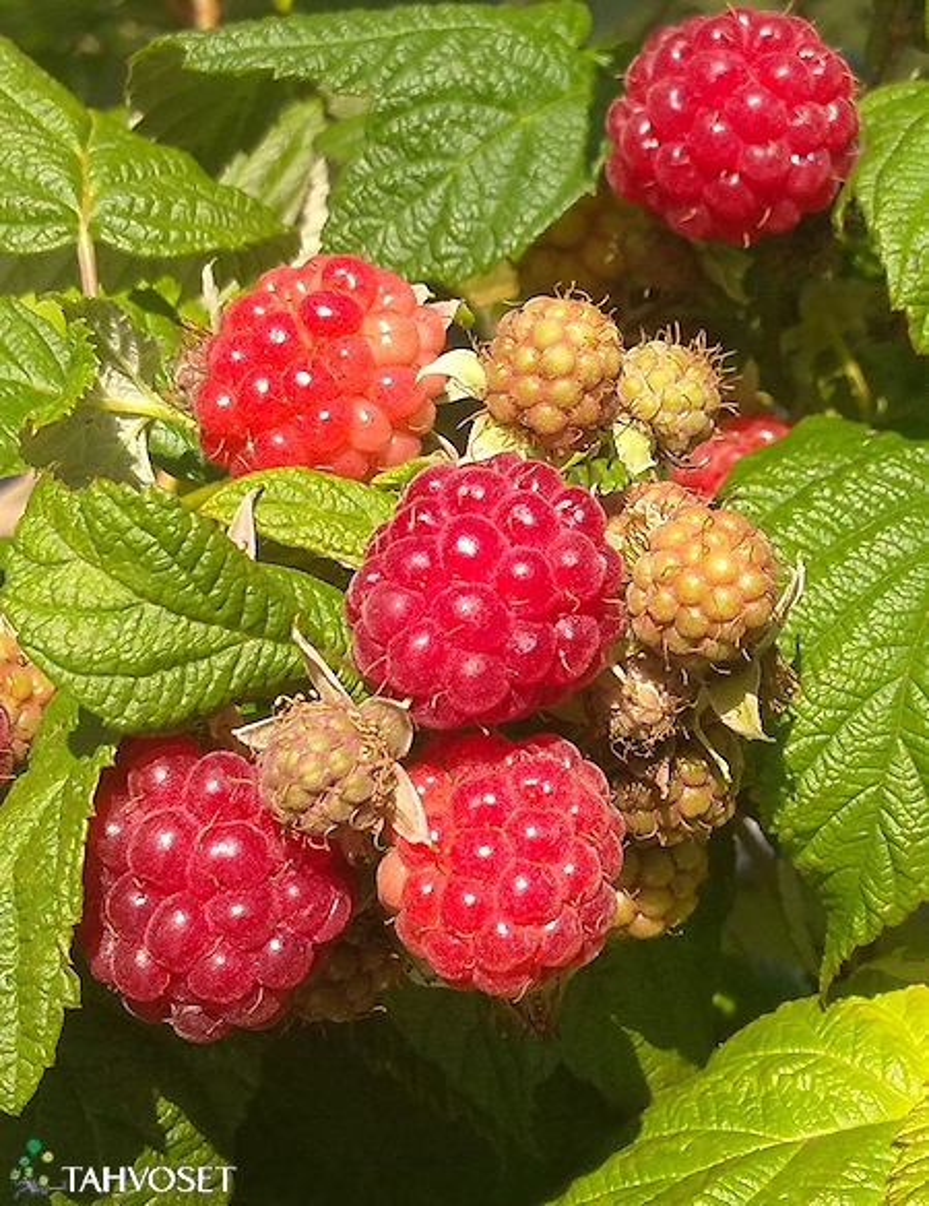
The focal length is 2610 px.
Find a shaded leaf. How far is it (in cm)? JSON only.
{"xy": [308, 511], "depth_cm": 18.9}
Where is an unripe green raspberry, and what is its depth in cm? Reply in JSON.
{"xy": [702, 587], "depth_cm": 17.6}
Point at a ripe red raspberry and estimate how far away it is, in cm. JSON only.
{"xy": [201, 893], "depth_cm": 18.0}
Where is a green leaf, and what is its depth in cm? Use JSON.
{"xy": [164, 199], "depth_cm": 23.8}
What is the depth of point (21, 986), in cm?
18.7
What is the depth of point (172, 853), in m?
0.179
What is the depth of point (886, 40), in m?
0.246
